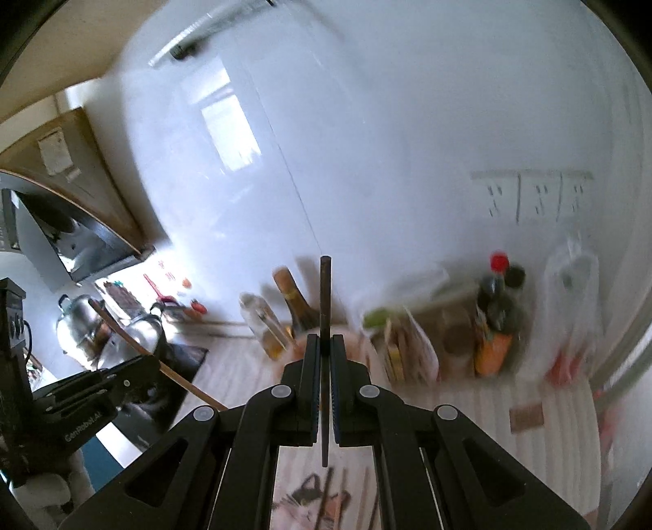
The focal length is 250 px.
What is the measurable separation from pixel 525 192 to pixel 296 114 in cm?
35.9

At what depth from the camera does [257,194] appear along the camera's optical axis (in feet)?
1.297

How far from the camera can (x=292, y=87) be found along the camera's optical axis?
266 mm

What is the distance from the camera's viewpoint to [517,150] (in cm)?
24.4

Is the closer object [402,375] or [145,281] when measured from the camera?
[402,375]

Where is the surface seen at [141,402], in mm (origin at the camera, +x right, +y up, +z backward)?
(-523, -353, -503)

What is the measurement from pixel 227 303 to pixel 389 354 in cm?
43.5

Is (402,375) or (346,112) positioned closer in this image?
(346,112)

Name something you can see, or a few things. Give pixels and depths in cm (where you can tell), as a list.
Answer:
- plastic bag [571,285]
- red-capped bottle [495,301]: 31.4 cm
- light chopstick [163,367]: 16.7 cm

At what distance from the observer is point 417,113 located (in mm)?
261

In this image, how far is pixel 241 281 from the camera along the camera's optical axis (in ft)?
1.809

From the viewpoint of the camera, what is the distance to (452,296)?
0.416m

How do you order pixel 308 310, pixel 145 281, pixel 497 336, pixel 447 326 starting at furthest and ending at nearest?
pixel 145 281 → pixel 308 310 → pixel 447 326 → pixel 497 336

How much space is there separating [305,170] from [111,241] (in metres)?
0.469

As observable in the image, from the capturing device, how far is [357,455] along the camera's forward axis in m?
0.360

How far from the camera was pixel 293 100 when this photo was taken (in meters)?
0.280

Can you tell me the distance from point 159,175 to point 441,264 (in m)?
0.567

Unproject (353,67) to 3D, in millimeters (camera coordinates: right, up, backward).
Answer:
(35, 266, -236)
